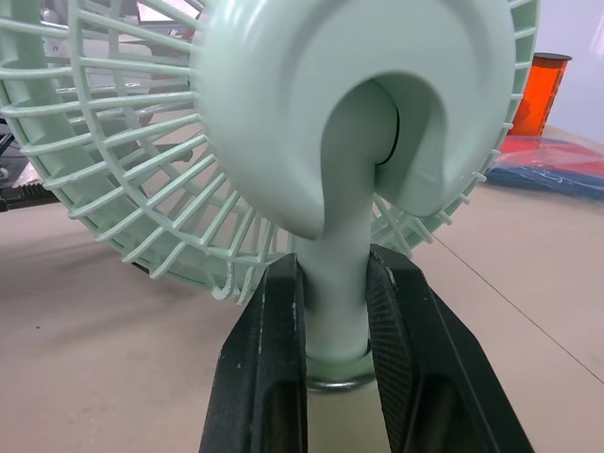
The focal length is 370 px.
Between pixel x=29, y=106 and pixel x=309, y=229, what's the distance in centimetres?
7.1

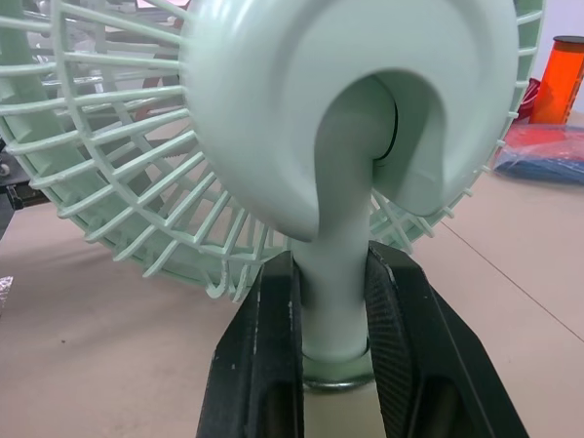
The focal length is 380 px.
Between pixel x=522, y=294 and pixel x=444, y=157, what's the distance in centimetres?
24.7

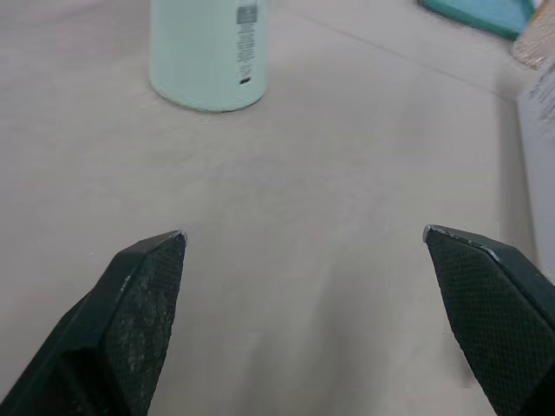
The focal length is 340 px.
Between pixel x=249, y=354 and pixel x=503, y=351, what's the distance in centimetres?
8.1

